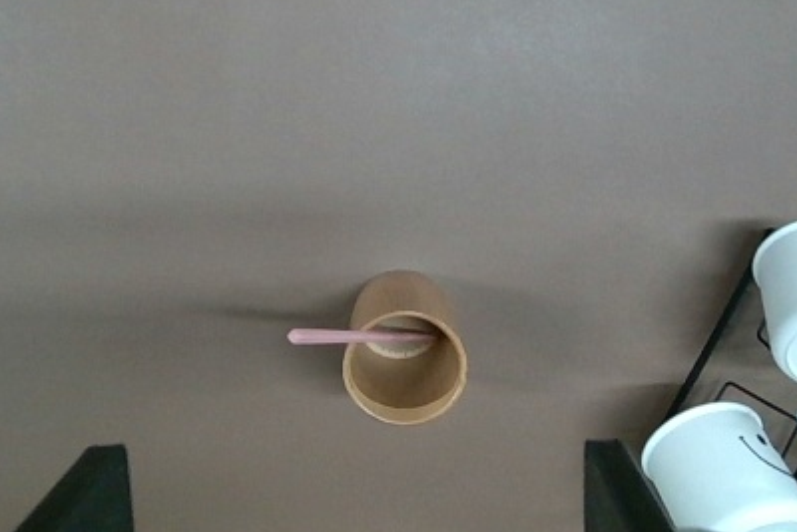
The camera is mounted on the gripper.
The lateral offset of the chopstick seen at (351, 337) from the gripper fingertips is 2.4 centimeters left.
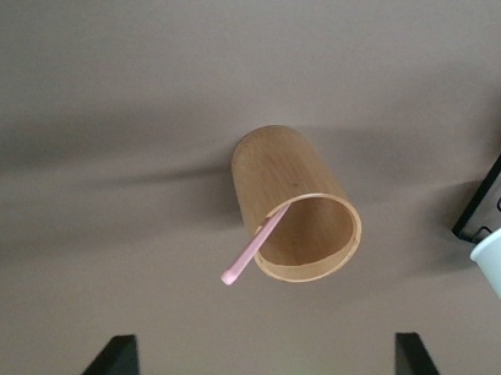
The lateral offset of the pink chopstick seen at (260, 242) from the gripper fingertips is 1.2 centimeters left.
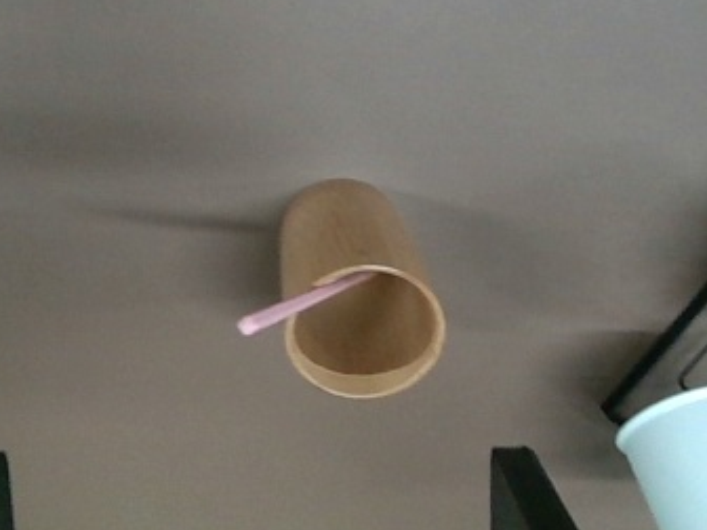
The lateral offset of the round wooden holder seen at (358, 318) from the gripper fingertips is 4.5 centimeters right.
